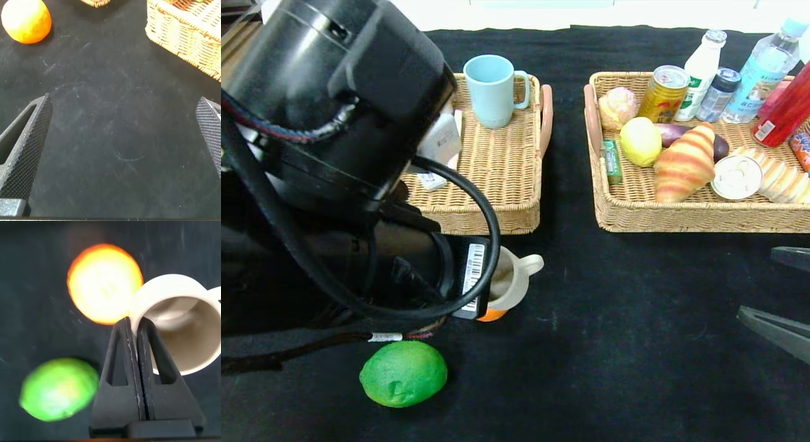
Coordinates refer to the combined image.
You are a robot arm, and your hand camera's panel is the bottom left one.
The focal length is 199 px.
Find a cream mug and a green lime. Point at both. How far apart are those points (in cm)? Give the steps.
Cream mug: pixel (187, 321), depth ≈ 13.0 cm
Green lime: pixel (59, 388), depth ≈ 19.2 cm
Difference across the image ≈ 11.9 cm
Depth difference = 19.2 - 13.0 = 6.2 cm
Straight-line distance = √(difference across the image² + depth difference²) = √(11.9² + 6.2²) = 13.4 cm
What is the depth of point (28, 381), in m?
0.204
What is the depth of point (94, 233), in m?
0.211
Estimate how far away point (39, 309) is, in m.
0.224
